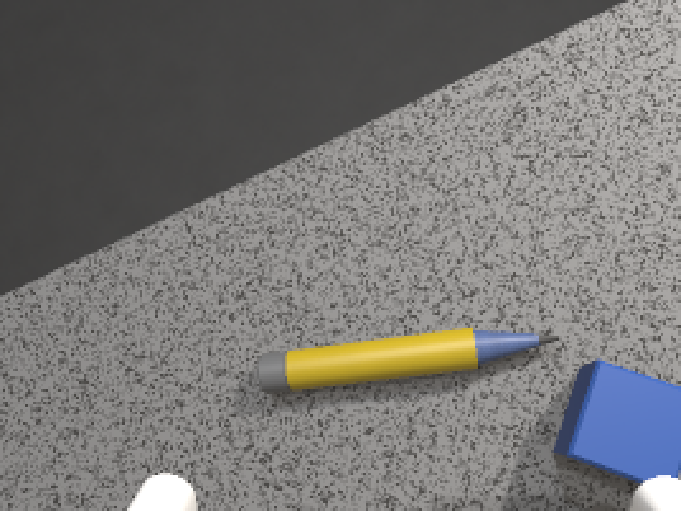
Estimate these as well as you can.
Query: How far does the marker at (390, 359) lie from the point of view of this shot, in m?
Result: roughly 0.238 meters
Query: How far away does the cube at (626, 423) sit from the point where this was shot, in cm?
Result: roughly 19.4 centimeters
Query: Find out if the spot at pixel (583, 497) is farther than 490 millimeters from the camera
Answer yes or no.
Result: no
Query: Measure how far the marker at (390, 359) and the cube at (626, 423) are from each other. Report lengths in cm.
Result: roughly 9.3 centimeters
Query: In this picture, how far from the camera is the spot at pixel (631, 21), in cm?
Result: roughly 27.9 centimeters
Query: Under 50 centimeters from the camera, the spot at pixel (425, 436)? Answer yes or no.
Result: yes
